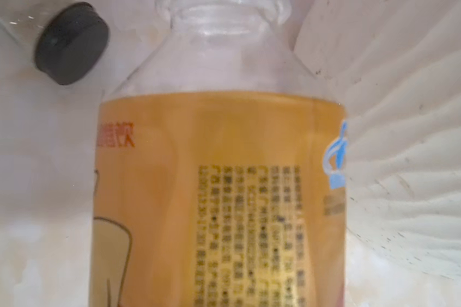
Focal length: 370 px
[request] teleop here, will the black lid fit between the pads at 20 millimetres open? True or false?
[reply] false
[request] So how far away from us is the black lid in this picture?
[reply] ~185 millimetres
